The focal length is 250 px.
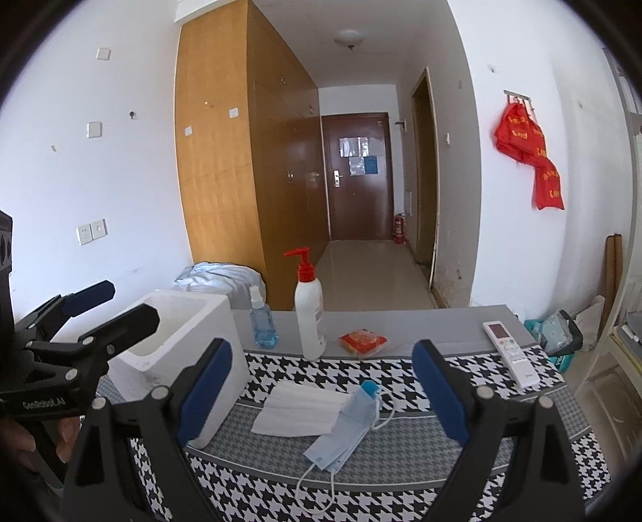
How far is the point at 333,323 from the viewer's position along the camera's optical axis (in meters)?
0.53

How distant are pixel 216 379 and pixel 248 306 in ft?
4.51

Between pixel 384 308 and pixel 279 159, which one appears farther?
pixel 384 308

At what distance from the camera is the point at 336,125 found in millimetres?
3284

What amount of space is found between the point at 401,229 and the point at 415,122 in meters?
1.69

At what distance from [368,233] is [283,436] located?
12.336 ft

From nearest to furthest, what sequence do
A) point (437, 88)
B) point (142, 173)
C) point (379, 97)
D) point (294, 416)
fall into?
1. point (294, 416)
2. point (142, 173)
3. point (437, 88)
4. point (379, 97)

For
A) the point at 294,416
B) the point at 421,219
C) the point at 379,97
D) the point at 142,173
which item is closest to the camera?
the point at 294,416

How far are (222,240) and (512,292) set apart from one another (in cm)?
190.8

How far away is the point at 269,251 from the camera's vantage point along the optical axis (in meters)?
1.60

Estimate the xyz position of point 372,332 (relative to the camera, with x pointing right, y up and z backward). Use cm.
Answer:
(9.7, -11.2, -45.2)

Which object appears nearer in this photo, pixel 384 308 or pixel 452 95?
pixel 452 95

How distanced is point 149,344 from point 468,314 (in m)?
0.66

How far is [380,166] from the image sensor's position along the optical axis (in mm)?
3426

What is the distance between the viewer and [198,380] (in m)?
0.08

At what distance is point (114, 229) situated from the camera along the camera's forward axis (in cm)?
92.8

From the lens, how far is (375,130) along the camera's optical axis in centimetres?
321.3

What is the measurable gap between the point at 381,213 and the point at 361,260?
109.4 centimetres

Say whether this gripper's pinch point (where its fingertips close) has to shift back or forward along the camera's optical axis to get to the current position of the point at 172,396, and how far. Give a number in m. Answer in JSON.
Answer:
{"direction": "back", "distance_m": 0.064}

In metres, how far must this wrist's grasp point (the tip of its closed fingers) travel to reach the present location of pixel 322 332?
0.30

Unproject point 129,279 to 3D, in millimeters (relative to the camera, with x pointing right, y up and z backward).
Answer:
(-1054, -32, -1052)

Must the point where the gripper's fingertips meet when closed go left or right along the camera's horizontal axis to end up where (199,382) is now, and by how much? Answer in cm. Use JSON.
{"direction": "left", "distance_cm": 4.6}

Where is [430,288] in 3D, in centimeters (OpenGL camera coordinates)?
(100.8, -13.9, -211.5)

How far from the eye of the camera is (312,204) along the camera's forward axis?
284.3cm

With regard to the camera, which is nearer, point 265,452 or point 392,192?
point 265,452

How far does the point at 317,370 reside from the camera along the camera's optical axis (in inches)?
15.86

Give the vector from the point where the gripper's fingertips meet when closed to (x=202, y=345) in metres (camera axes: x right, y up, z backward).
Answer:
(-0.150, -0.053, -0.143)
